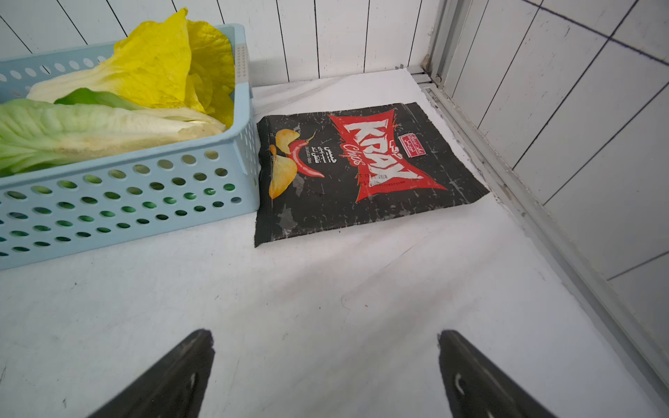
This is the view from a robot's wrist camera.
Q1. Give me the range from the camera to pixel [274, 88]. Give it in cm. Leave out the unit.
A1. 36.1

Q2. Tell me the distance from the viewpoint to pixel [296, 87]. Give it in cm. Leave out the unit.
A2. 35.9

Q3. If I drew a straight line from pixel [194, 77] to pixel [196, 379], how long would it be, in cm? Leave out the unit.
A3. 22.0

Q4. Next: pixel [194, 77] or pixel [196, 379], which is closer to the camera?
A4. pixel [196, 379]

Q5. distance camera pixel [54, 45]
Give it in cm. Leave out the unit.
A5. 33.1

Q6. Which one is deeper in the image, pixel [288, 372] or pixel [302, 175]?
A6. pixel [302, 175]

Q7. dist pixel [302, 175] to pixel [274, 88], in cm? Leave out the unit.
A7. 20.9

